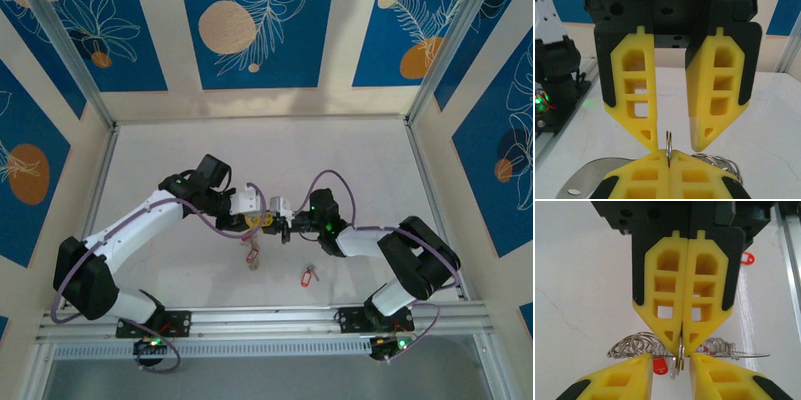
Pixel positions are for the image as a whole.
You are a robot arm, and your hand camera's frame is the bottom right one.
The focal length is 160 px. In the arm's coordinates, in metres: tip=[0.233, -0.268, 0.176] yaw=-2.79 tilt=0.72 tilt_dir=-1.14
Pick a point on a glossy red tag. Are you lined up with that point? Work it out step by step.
Glossy red tag: at (660, 365)
Spot straight below the gripper: (678, 350)
Gap right in the picture ≈ -0.028 m
Gap up in the picture ≈ -0.022 m
Picture right, in the arm's axes = (cos(yaw), sin(yaw)) = (cos(-2.79), sin(-2.79)) = (-0.939, -0.344)
Picture up, in the arm's axes = (-sin(yaw), cos(yaw)) = (0.344, -0.939)
Move = gap right × picture right + gap up × picture up = -0.028 × (-0.939, -0.344) + (-0.022) × (0.344, -0.939) = (0.019, 0.030) m
New position = tip + move = (0.233, -0.268) + (0.019, 0.030) = (0.252, -0.238) m
Length of the move = √(0.019² + 0.030²) = 0.036 m
Lined up (within 0.02 m)? 0.036 ≥ 0.02, so no
